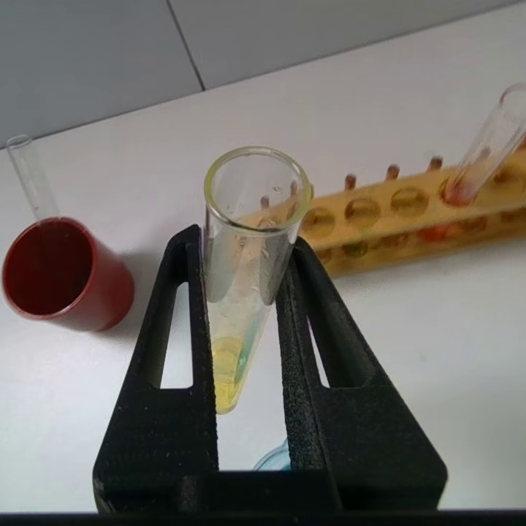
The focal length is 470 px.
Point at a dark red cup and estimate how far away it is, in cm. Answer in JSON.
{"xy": [66, 275], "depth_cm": 43.4}
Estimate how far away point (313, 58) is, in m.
0.461
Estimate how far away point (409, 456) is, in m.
0.069
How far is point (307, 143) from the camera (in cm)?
43.8
